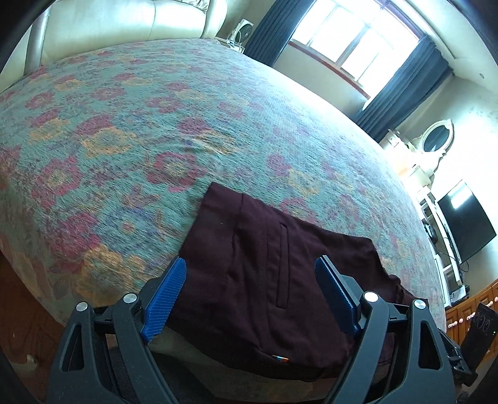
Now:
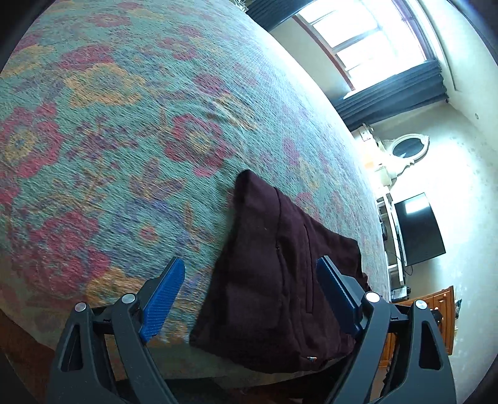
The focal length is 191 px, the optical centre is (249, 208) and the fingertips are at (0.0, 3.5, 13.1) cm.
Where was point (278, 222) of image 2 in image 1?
[237, 217]
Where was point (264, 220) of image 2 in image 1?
[220, 216]
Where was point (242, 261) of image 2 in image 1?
[197, 249]
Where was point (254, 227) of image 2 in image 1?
[209, 222]
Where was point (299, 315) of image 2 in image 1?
[263, 307]
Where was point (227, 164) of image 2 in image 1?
[198, 182]
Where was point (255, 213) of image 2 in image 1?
[211, 211]
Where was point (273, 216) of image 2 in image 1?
[232, 212]
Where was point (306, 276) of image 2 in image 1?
[279, 270]
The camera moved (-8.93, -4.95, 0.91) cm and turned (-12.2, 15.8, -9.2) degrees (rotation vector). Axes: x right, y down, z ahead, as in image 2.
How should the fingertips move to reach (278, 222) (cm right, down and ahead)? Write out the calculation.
In image 1: (237, 217)
Lens distortion: small
Corrected for the turn = (237, 217) rotated by (12.2, -15.8, 9.2) degrees = (183, 169)
Shift in x = 183 - 278 = -95 px
Pixels from centre = 183 - 249 = -66 px
Depth = (focal length × move right - pixels from centre × move ahead) / shift = (191 × (-8.93) - (-66) × 0.91) / (-95) = (-1705.63 - (-60.06)) / (-95) = -1645.57 / (-95) = 17.3 cm
Right of the camera = (x - centre x) × depth / focal length = (278 - 249) × 17.3 / 191 = 2.6 cm
Down from the camera = (y - centre y) × depth / focal length = (222 - 208) × 17.3 / 191 = 1.3 cm
Offset = (right, down, depth) - fingertips = (2.6, 1.3, 17.3) - (0.0, 3.5, 13.1) = (2.6, -2.2, 4.2) cm
Is that point where the fingertips would close? no
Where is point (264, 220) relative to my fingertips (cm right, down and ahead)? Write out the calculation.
In image 1: (220, 216)
Lens distortion: small
Corrected for the turn = (220, 216) rotated by (12.2, -15.8, 9.2) degrees = (164, 164)
Shift in x = 164 - 264 = -100 px
Pixels from centre = 164 - 249 = -85 px
Depth = (focal length × move right - pixels from centre × move ahead) / shift = (191 × (-8.93) - (-85) × 0.91) / (-100) = (-1705.63 - (-77.35)) / (-100) = -1628.28 / (-100) = 16.3 cm
Right of the camera = (x - centre x) × depth / focal length = (264 - 249) × 16.3 / 191 = 1.3 cm
Down from the camera = (y - centre y) × depth / focal length = (220 - 208) × 16.3 / 191 = 1.0 cm
Offset = (right, down, depth) - fingertips = (1.3, 1.0, 16.3) - (0.0, 3.5, 13.1) = (1.3, -2.5, 3.2) cm
Is that point where the fingertips would close? no
